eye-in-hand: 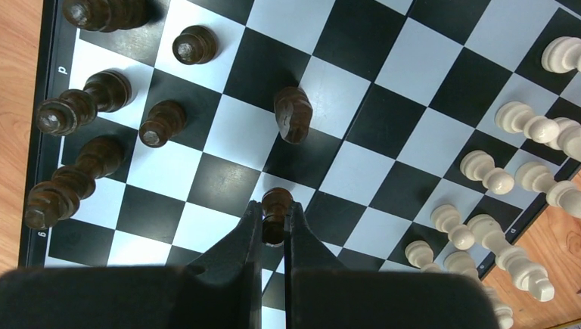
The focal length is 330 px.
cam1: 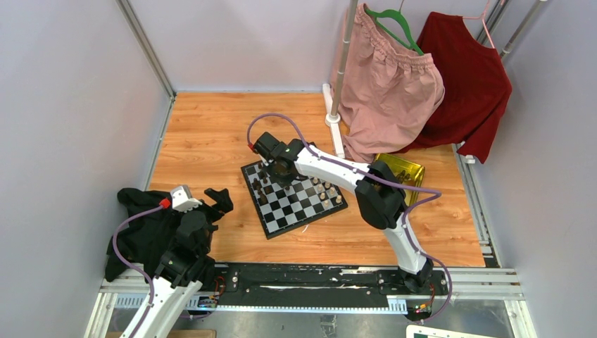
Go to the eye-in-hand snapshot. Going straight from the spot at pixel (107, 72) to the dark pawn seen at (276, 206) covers 93 millimetres.
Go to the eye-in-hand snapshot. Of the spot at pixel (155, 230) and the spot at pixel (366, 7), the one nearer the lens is the spot at pixel (366, 7).
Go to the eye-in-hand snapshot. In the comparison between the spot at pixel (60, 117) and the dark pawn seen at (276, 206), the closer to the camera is the spot at pixel (60, 117).
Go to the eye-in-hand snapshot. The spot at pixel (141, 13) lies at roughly 128 millimetres from the camera.
